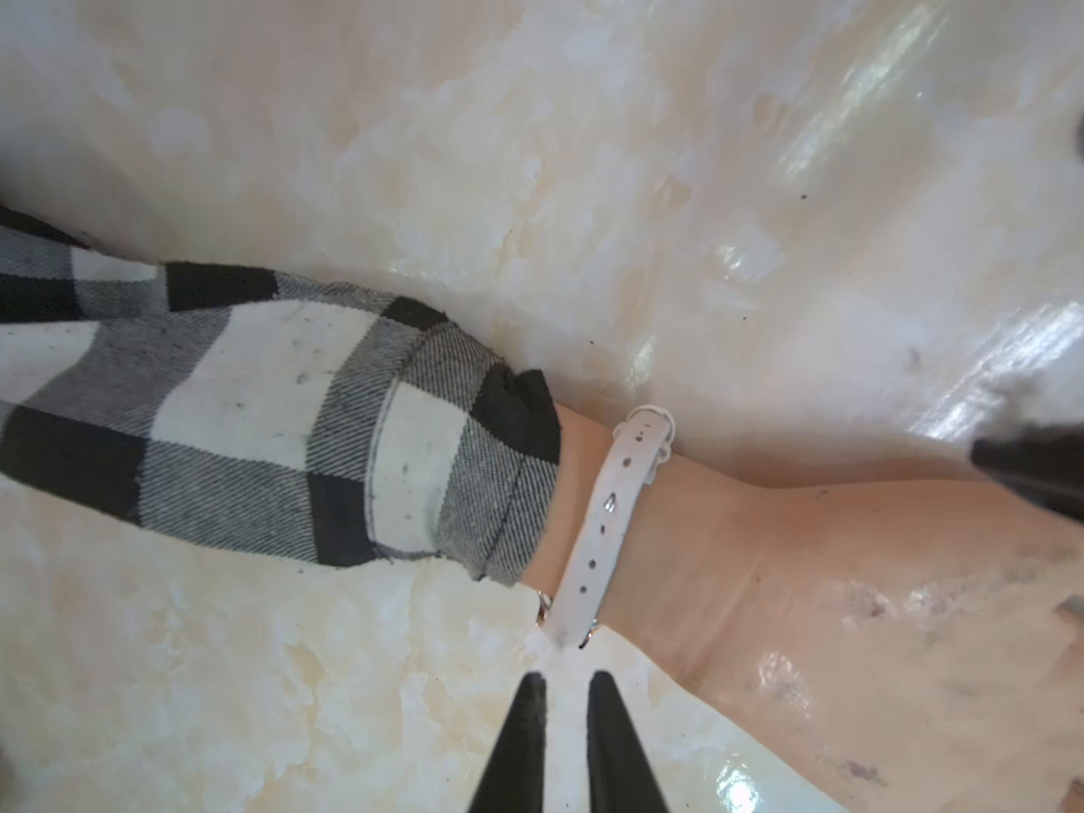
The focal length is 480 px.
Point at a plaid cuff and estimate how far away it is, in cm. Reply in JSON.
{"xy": [256, 410], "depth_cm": 11.7}
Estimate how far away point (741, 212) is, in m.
0.127
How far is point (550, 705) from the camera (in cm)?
17.7
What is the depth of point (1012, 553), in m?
0.112
